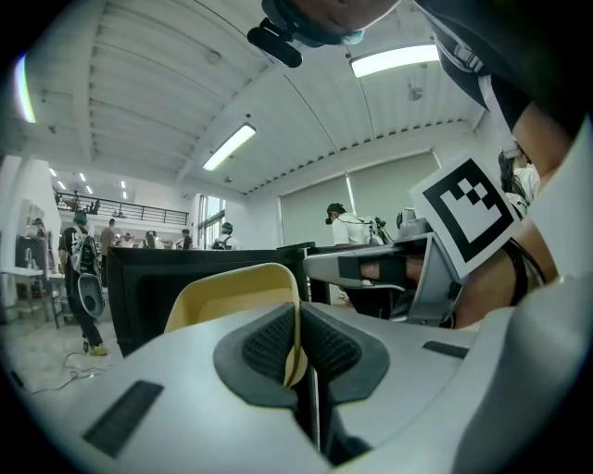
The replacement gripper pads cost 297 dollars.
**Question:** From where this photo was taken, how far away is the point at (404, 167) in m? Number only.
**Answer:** 2.2

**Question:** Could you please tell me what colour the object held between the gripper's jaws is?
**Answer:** The object held between the jaws is yellow.

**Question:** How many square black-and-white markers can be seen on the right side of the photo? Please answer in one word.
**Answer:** One

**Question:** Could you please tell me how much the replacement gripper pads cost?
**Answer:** 297 dollars

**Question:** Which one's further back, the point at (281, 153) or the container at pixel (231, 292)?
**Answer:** point at (281, 153)

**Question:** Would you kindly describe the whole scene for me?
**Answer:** This is a wide-angle view from a gripper inside a bright, white-walled room with a ribbed ceiling and strip lights. The gripper's dark jaws are holding an object in the foreground, and a person leans over from the upper right. Several other people are standing in the background, near a railed upper level on the left.

